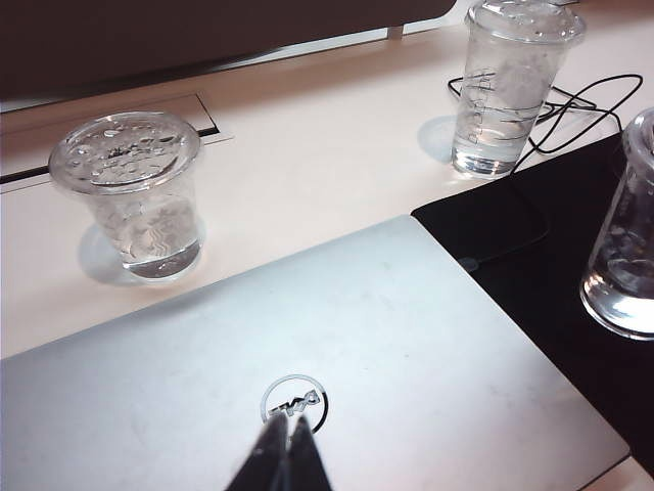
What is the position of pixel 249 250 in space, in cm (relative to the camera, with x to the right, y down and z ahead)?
(-7.3, 0.3, 39.6)

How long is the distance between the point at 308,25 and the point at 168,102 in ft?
0.705

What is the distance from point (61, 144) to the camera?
308 millimetres

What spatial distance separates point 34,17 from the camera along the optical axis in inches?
18.82

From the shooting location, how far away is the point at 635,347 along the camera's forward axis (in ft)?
1.091

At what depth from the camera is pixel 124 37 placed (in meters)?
0.531

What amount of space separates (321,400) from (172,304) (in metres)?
0.128

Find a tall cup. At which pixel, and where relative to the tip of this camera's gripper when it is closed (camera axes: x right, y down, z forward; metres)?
[509, 87], offset (0.158, -0.175, 0.305)

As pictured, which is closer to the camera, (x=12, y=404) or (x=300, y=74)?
(x=12, y=404)

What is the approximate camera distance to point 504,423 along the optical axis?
27.8cm

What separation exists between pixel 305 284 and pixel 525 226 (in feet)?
0.693

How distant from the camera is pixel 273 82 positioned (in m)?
0.603

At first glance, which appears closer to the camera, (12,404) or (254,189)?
(12,404)

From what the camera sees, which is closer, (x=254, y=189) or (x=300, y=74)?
(x=254, y=189)

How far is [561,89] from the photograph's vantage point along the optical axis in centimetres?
61.3

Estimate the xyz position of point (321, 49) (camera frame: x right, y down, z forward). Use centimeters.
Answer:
(-2.1, -28.6, 67.4)

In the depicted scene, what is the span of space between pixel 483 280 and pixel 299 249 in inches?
6.06

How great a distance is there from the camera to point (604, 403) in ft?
0.991
